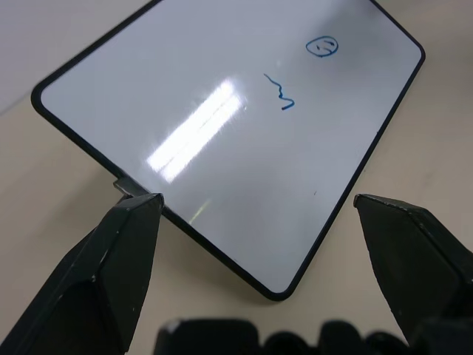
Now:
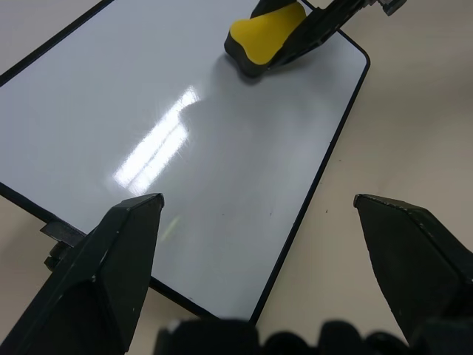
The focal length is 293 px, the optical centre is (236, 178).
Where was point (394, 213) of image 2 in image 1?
on the gripper
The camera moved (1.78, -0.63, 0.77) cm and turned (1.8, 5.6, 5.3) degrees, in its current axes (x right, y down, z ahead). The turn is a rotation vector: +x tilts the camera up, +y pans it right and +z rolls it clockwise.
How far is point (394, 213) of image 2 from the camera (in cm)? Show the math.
Match in image 1: it moves with the camera, so can't triangulate
Estimated depth ≈ 8.2 cm
